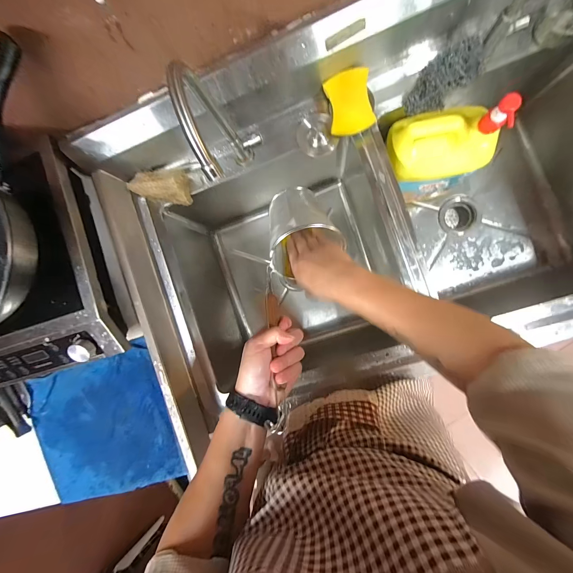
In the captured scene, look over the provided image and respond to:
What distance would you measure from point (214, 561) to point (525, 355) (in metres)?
0.38

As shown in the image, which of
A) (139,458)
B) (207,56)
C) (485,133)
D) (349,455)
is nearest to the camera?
(349,455)

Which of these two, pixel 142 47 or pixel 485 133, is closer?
pixel 142 47

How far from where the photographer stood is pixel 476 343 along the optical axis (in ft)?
0.91

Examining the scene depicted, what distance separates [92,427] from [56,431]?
95mm

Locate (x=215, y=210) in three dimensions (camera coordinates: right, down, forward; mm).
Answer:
(-212, -227, 793)

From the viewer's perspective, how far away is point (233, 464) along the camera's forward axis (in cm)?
31.6

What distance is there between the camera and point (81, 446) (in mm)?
616

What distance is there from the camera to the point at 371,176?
53.7 centimetres

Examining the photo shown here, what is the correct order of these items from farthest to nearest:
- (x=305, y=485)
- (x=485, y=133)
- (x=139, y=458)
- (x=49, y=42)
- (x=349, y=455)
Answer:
(x=139, y=458) → (x=485, y=133) → (x=49, y=42) → (x=349, y=455) → (x=305, y=485)

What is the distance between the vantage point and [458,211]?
2.628ft

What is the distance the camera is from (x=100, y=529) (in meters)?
1.14

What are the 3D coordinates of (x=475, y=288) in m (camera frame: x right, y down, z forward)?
(0.543, 0.006, 0.765)

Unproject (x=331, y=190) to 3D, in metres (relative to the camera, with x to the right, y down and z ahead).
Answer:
(0.139, -0.294, 0.816)

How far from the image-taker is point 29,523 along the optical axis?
964mm

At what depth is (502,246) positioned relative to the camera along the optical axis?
2.447 feet

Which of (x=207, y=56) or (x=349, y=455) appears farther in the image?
(x=207, y=56)

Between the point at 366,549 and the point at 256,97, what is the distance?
2.106ft

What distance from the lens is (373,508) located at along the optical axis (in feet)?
0.73

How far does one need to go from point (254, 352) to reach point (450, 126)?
20.89 inches

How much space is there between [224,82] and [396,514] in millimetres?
615

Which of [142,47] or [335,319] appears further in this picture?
[335,319]

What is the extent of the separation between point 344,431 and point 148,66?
2.113ft
